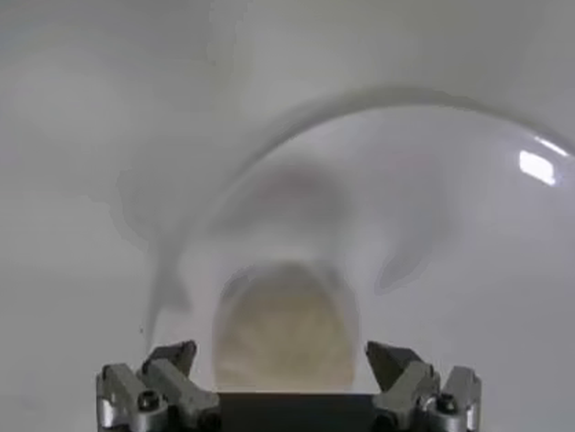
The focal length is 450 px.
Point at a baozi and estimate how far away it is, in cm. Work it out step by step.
Pixel: (281, 333)
Opposite edges: (215, 326), (358, 326)
Size in the image = 358 - 215 = 143 px
Real size ≈ 8.8 cm
Distance from the camera = focal length · real size / size in the image = 450 · 8.8 / 143 = 27.7 cm
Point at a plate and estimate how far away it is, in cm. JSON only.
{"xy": [504, 266], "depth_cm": 28.1}
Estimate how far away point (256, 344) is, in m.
0.273
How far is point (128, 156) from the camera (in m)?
0.286
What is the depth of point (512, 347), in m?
0.280
